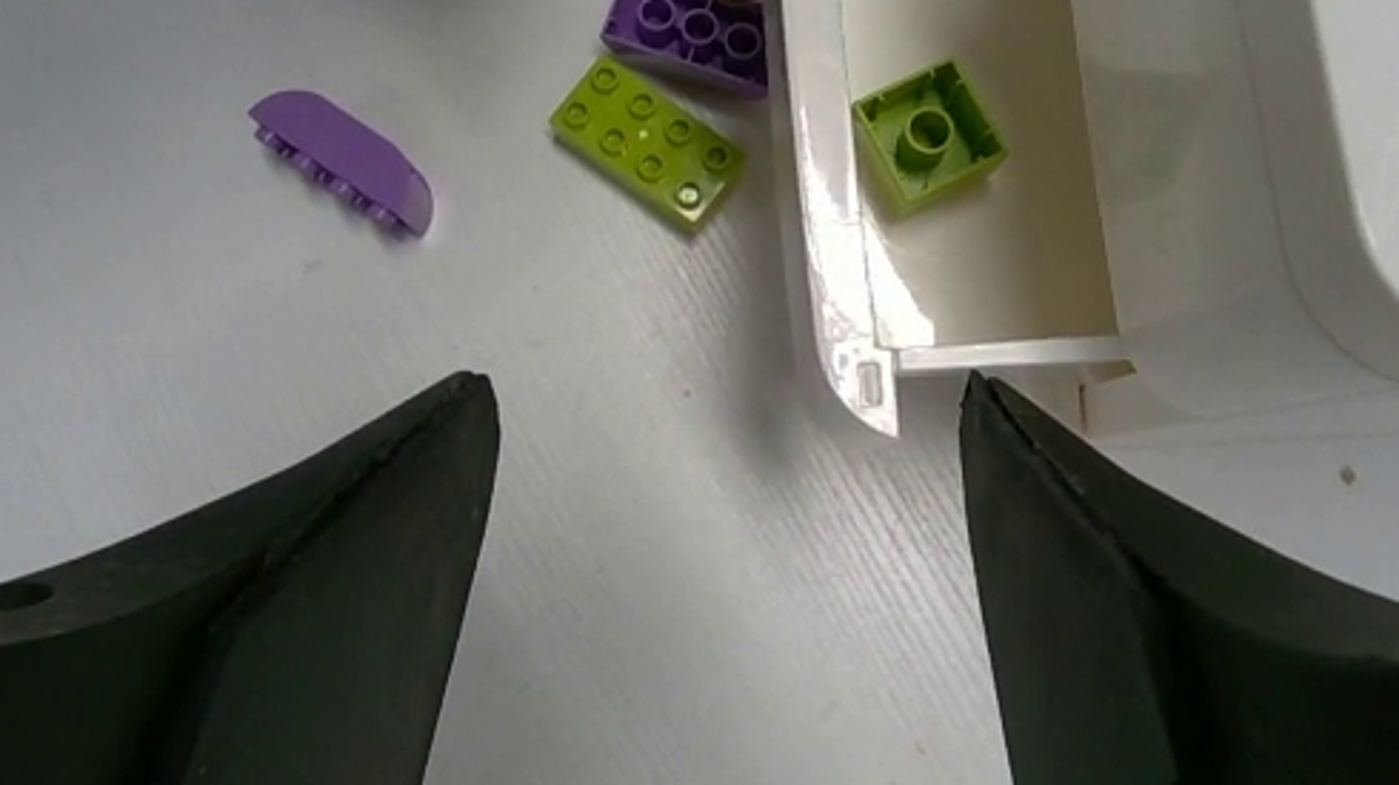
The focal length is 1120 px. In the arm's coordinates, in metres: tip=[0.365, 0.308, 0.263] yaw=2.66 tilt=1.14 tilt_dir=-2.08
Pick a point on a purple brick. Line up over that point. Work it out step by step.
Purple brick: pixel (669, 27)
Going straight down, the gripper lands at: (707, 503)
Error right in the picture ≈ -0.018 m
Error up in the picture ≈ 0.164 m
Picture right, in the arm's axes = (cos(yaw), sin(yaw)) = (cos(2.66), sin(2.66)) = (-0.886, 0.463)
Picture up, in the arm's axes = (-sin(yaw), cos(yaw)) = (-0.463, -0.886)
Move = error right × picture right + error up × picture up = -0.018 × (-0.886, 0.463) + 0.164 × (-0.463, -0.886) = (-0.060, -0.154) m
New position = tip + move = (0.365, 0.308) + (-0.060, -0.154) = (0.305, 0.154) m
Length of the move = √((-0.060)² + (-0.154)²) = 0.165 m
Lined up before the move (within 0.02 m)? 0.165 ≥ 0.02, so no
